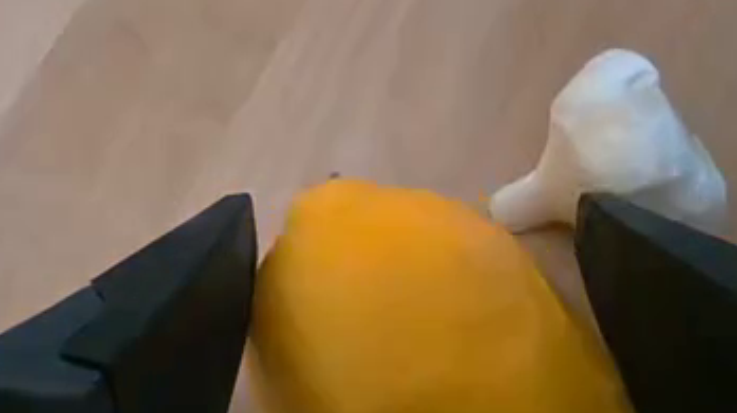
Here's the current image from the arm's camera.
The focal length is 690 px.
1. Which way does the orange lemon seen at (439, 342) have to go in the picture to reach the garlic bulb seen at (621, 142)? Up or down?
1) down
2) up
2
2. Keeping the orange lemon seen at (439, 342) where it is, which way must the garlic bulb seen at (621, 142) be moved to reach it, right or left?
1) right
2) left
2
